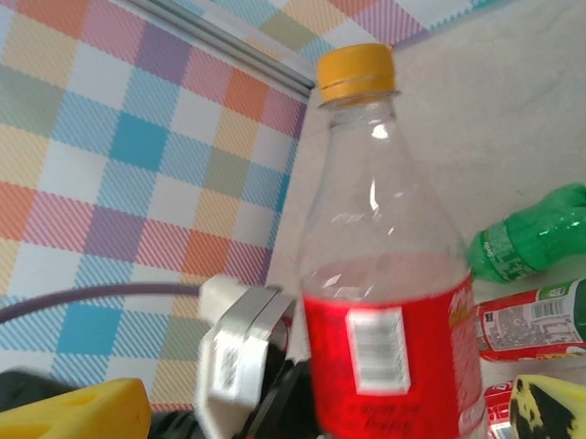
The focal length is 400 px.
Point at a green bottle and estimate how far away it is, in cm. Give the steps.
Position in the image: (566, 225)
Edges: (527, 208), (550, 264)
Size in the image = sqrt((550 - 527)^2 + (264 - 208)^2) = 61 px
Real size ≈ 5.5 cm
Depth = focal length * real size / size in the image = 400 * 5.5 / 61 = 36.1 cm
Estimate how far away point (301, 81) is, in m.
0.89
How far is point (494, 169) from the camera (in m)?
0.47
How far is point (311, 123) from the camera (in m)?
0.84
